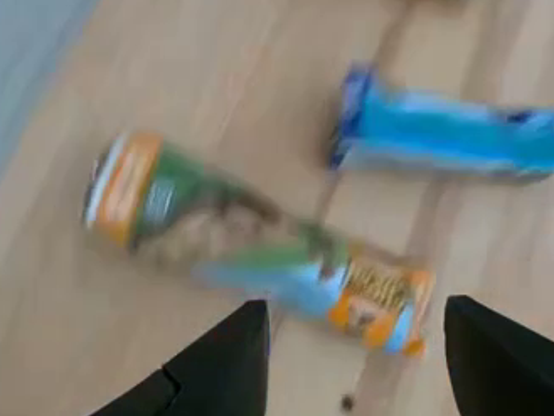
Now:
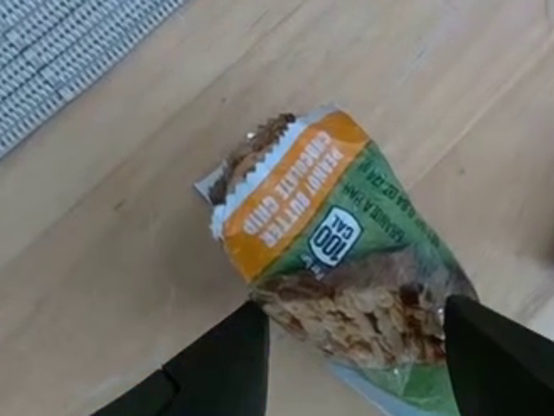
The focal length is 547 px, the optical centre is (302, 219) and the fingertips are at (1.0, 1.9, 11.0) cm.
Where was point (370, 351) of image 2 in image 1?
[210, 249]
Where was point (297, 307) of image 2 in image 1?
[156, 244]
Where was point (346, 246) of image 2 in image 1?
[167, 200]
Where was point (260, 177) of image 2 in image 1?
[104, 184]
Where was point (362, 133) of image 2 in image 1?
[158, 140]
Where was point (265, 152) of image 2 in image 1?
[102, 170]
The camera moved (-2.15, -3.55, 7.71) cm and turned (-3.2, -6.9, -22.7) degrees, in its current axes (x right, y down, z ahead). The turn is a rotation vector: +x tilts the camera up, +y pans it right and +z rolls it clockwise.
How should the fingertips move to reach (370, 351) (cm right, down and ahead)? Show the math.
Same point in image 1: (210, 249)
Lens distortion: small
With the camera's turn undone = (210, 249) rotated by (3.2, 6.9, 22.7) degrees = (277, 194)
Shift in y = 194 - 351 = -157 px
Pixels from centre = 194 - 219 = -25 px
Depth = (focal length * move down - pixels from centre * move ahead) / shift = (547 * (-3.55) - (-25) * 7.71) / (-157) = (-1941.85 - (-192.75)) / (-157) = -1749.1 / (-157) = 11.1 cm
Right of the camera = (x - centre x) * depth / focal length = (370 - 302) * 11.1 / 547 = 1.4 cm
Down from the camera = (y - centre y) * depth / focal length = (351 - 219) * 11.1 / 547 = 2.7 cm
From the fingertips = (right, down, depth) - fingertips = (1.4, 2.7, 11.1) - (1.0, 1.9, 11.0) = (0.4, 0.8, 0.1) cm
Between the fingers? yes
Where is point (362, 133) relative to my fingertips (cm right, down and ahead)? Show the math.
Same point in image 1: (158, 140)
Lens distortion: small
With the camera's turn undone = (158, 140) rotated by (3.2, 6.9, 22.7) degrees = (270, 75)
Shift in x = 270 - 362 = -92 px
Pixels from centre = 270 - 302 = -32 px
Depth = (focal length * move right - pixels from centre * move ahead) / shift = (547 * (-2.15) - (-32) * 7.71) / (-92) = (-1176.05 - (-246.72)) / (-92) = -929.33 / (-92) = 10.1 cm
Right of the camera = (x - centre x) * depth / focal length = (362 - 302) * 10.1 / 547 = 1.1 cm
Down from the camera = (y - centre y) * depth / focal length = (133 - 219) * 10.1 / 547 = -1.6 cm
From the fingertips = (right, down, depth) - fingertips = (1.1, -1.6, 10.1) - (1.0, 1.9, 11.0) = (0.1, -3.5, -0.9) cm
Between the fingers? no
